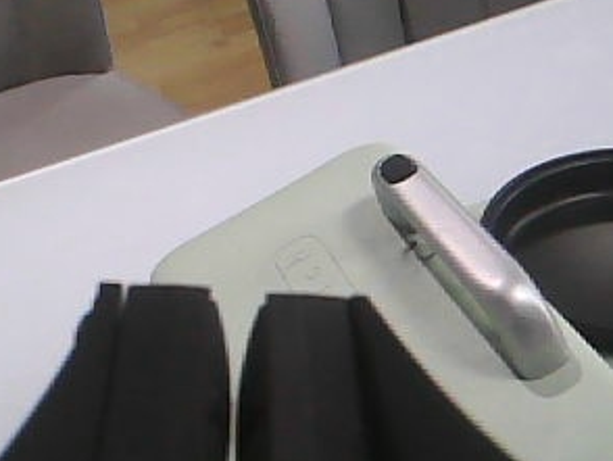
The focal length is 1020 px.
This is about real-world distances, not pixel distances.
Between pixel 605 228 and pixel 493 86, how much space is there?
0.292 m

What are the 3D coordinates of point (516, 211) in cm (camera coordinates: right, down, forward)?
(12.3, -1.2, 61.6)

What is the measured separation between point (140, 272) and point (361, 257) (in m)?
0.271

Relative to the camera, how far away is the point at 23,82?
1721mm

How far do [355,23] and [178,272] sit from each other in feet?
3.060

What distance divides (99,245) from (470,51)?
39.1 centimetres

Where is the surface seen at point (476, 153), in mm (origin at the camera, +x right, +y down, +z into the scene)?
(132, -61, 805)

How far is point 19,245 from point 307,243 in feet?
1.118

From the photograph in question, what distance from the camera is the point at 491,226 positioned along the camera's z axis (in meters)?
0.597

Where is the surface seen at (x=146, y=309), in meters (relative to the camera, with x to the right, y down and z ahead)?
(-0.017, 0.008, 0.107)

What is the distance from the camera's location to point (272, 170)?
2.703 feet

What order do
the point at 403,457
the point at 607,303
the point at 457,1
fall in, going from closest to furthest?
the point at 403,457, the point at 607,303, the point at 457,1

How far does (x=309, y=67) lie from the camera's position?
135.6cm

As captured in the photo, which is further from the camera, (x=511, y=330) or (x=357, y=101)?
(x=357, y=101)

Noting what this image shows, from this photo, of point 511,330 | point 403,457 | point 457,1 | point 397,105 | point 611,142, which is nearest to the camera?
point 403,457

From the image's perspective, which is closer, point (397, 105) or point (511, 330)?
point (511, 330)

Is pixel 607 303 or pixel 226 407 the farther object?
pixel 607 303

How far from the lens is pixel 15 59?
5.556 ft

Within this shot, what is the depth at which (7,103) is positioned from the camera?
1.669m

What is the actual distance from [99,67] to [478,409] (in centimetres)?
138.0

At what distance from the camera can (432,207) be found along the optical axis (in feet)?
1.542

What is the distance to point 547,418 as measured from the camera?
0.419 m

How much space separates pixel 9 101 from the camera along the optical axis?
167.6 centimetres
